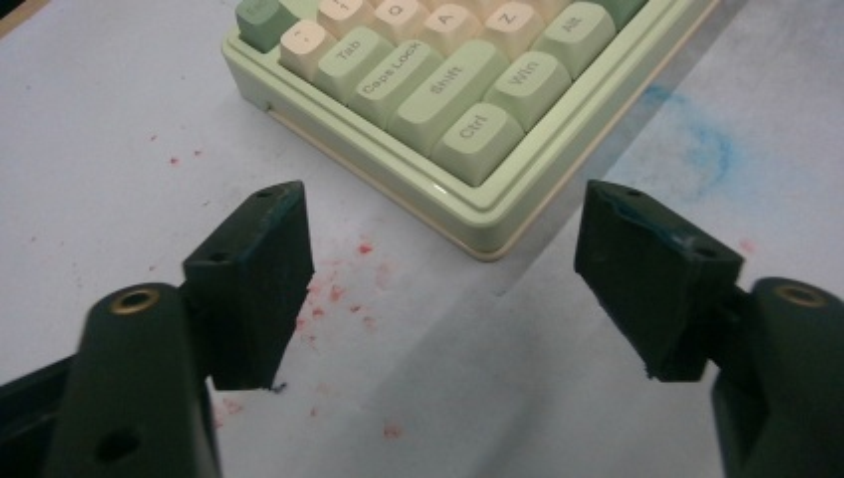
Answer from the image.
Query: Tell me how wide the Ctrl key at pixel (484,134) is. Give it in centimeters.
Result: 2.2 cm
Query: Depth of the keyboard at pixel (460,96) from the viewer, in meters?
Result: 0.128 m
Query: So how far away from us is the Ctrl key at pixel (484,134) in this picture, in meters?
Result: 0.119 m
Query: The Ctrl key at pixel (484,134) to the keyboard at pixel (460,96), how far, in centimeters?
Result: 1.7 cm
